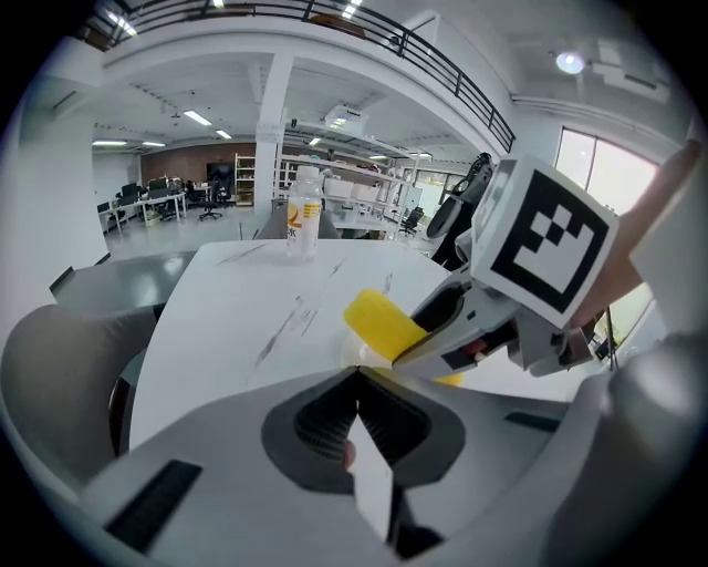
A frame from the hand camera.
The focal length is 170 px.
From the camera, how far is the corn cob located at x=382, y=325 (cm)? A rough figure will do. 15 centimetres or so.
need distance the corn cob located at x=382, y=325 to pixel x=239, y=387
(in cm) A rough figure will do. Straight line: 16 centimetres.
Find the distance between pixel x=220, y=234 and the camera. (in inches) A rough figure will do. I'd say 112 inches.
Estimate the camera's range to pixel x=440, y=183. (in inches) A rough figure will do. It's roughly 169 inches from the lens.
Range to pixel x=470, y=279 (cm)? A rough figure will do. 13 centimetres, roughly.
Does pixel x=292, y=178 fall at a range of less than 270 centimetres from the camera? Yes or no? No.
